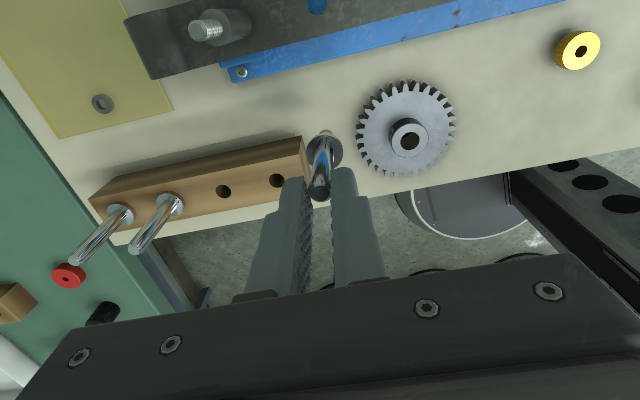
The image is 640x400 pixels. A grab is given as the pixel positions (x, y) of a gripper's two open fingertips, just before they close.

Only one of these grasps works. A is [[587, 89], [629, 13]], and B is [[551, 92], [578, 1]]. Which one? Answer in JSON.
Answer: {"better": "B", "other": "misses"}

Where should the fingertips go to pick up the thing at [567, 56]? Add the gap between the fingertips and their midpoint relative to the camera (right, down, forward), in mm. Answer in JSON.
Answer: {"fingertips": [[554, 81], [587, 15]], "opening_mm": 49, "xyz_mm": [204, -122, 257]}

